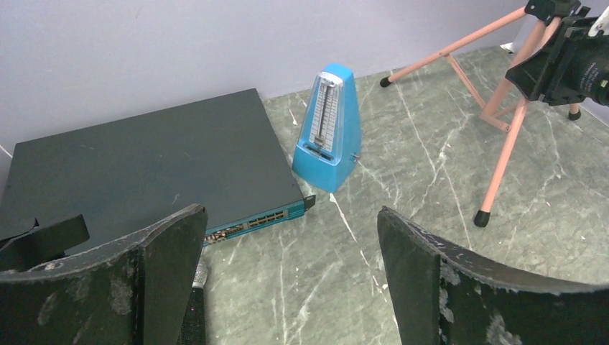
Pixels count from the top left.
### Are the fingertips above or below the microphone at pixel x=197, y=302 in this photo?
Above.

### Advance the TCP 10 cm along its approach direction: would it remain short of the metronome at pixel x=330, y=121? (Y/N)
Y.

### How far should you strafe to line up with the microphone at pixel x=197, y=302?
13.2 cm left.

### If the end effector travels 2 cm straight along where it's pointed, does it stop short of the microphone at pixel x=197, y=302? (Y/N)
Y.

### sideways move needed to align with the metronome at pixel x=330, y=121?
4.3 cm right.

